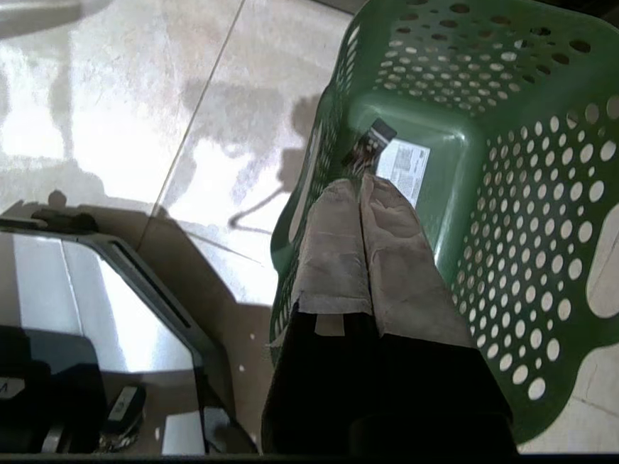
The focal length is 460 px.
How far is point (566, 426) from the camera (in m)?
0.742
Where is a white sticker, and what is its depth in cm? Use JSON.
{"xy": [404, 156], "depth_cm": 70.8}
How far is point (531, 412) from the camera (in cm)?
43.2
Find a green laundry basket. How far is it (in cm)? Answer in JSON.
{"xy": [502, 79], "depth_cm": 54.3}
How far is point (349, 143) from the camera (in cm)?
70.4
